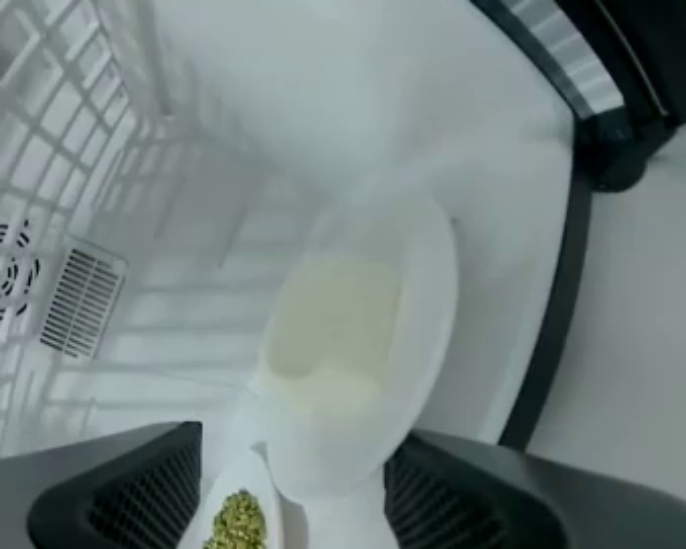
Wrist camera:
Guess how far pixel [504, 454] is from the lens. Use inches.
Roughly 2.6 in from the viewpoint.

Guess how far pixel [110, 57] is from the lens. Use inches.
Roughly 5.2 in from the viewpoint.

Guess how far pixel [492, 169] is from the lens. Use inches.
Roughly 5.0 in from the viewpoint.

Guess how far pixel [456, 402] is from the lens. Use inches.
Roughly 4.0 in from the viewpoint.

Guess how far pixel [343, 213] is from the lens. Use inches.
Roughly 10.3 in from the viewpoint.

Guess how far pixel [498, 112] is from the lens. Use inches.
Roughly 4.5 in from the viewpoint.

